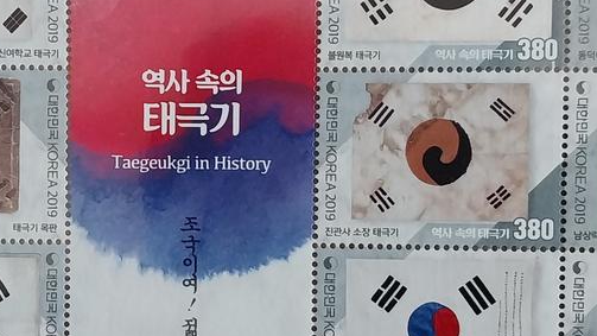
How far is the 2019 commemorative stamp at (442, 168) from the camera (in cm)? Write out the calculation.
Endpoints: (336, 165), (552, 165)
Actual size ≈ 3.5 cm
Size in the image = 552 − 336 = 216 px
Focal length ≈ 1140 px
Distance = focal length × actual size / size in the image = 1140 × 3.5 / 216 = 18.5 cm
